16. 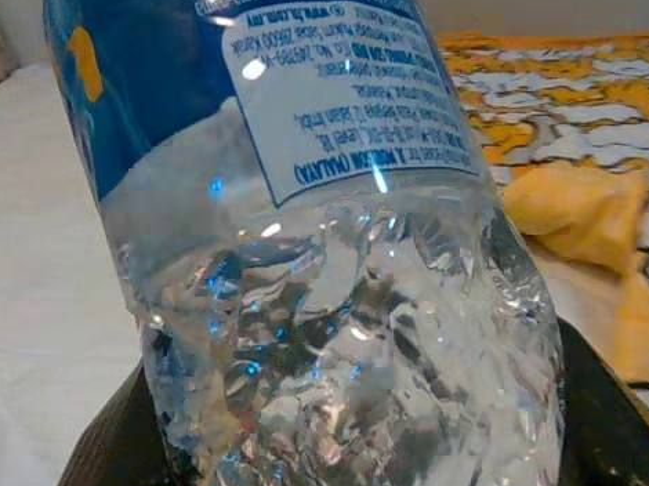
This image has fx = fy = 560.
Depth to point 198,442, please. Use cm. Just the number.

6.5

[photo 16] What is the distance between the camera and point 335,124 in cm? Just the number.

6.8

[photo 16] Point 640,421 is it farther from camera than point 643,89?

no

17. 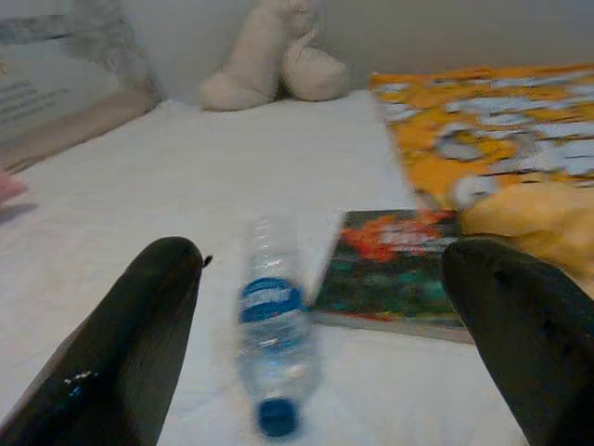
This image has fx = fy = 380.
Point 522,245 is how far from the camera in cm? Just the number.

37.7

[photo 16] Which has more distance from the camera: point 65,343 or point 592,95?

point 592,95

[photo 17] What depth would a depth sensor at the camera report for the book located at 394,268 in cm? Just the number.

37.5

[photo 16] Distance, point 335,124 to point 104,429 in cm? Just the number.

4.6

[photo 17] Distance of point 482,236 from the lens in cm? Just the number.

39.8

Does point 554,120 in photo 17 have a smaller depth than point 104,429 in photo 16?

no

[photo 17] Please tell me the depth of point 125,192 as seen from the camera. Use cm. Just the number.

65.5

